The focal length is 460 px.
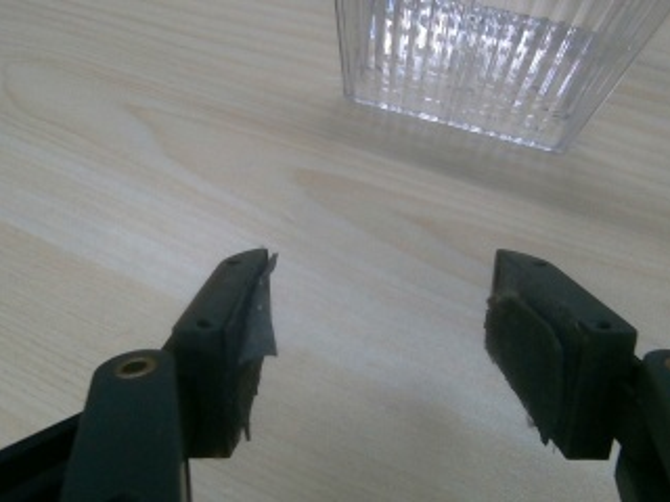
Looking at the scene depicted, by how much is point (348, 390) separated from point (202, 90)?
146 mm

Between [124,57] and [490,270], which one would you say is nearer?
[490,270]

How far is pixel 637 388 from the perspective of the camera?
66 millimetres

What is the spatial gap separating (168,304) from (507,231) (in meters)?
0.127

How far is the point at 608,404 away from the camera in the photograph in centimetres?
7.0

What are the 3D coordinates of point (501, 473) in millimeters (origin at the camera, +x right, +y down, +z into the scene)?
(50, 67, 136)

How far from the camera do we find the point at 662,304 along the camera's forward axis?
0.507 feet

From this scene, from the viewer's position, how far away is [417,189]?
17.8cm

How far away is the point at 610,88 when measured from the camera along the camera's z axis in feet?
0.488

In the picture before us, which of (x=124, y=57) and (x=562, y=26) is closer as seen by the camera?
(x=562, y=26)

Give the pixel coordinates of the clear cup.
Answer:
(493, 63)

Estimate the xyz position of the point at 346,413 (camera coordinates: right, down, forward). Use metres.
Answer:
(0.004, 0.052, 0.145)

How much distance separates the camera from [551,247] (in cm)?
16.5

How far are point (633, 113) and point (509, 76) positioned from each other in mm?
73

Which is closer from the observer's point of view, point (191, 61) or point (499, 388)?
point (499, 388)

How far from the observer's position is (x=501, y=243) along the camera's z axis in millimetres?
167

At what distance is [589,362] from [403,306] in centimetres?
9.2

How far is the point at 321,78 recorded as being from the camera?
0.205 m
